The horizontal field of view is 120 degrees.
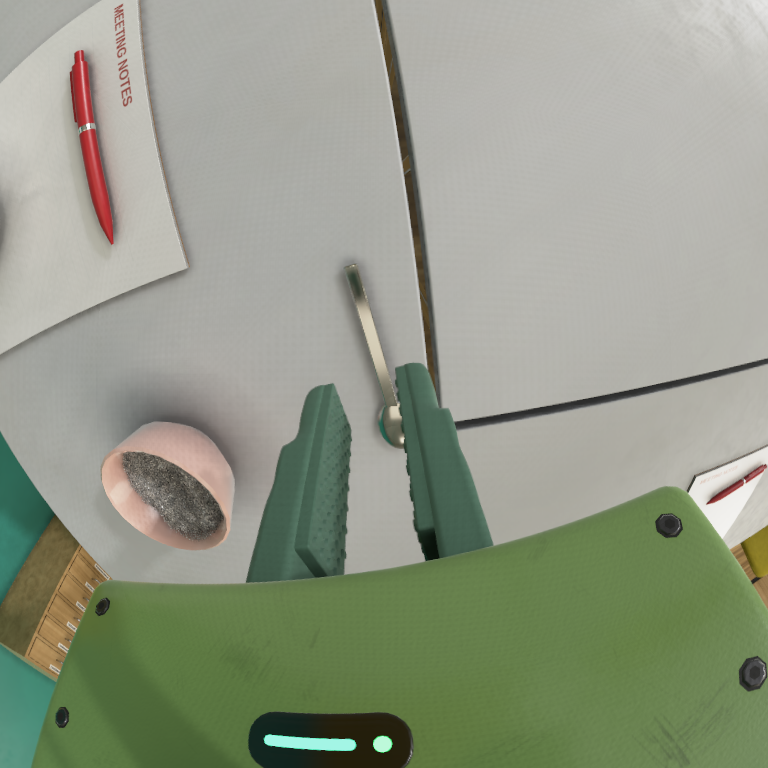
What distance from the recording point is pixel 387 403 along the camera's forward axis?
231mm

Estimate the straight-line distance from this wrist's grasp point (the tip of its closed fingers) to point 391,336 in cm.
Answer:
7.4

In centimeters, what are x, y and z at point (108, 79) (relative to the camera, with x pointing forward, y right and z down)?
(11.8, -16.3, -18.0)

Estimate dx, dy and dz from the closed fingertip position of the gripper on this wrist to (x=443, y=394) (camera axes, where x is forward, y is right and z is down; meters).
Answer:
(0.089, 0.043, 0.008)

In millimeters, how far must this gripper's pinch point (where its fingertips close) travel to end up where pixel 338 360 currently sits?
78

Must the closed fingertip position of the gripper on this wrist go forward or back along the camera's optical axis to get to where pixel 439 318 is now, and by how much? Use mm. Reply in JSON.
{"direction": "forward", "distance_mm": 64}

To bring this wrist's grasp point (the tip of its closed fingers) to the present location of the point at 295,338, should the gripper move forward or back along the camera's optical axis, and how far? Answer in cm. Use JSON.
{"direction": "forward", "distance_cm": 6.6}

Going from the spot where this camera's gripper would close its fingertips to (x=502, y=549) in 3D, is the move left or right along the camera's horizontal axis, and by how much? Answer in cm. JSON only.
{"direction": "right", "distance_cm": 2.1}

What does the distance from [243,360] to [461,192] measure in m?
0.162

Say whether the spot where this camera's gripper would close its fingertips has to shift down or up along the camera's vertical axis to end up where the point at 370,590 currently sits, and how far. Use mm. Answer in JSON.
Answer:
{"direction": "down", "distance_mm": 29}

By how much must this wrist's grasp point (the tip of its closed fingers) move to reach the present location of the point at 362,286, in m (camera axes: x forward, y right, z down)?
(0.048, -0.007, -0.052)

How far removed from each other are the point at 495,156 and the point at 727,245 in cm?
21.1

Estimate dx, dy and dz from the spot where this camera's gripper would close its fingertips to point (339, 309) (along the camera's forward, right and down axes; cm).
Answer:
(5.9, -2.0, -4.1)

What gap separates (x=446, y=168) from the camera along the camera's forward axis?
0.168 meters

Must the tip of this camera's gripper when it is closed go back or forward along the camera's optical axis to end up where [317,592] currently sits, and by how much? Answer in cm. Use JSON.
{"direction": "back", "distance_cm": 10.2}

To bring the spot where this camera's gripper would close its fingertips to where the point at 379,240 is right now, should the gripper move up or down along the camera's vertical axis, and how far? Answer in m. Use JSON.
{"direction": "up", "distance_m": 0.076}

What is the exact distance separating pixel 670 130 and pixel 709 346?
0.180 metres

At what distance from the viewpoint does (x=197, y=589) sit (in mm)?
48

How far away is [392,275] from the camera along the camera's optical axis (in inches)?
7.74

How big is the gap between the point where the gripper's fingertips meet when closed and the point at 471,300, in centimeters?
9.4
